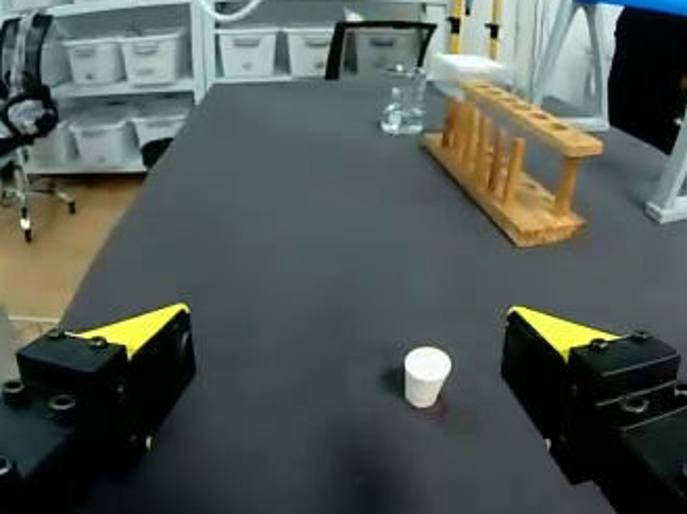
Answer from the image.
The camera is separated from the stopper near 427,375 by 19.4 centimeters.
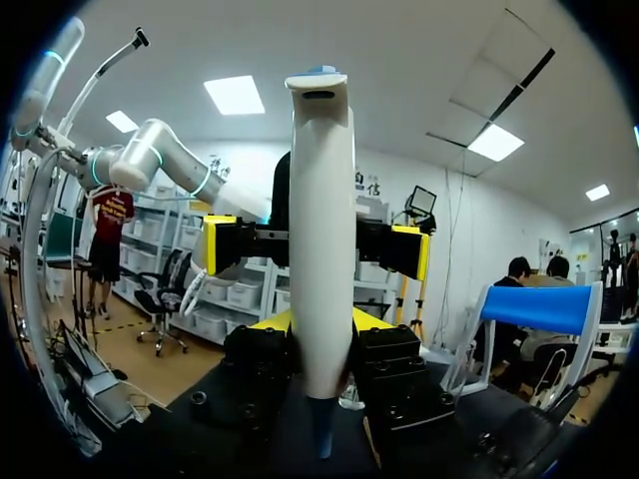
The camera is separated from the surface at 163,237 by 185.7 centimeters.
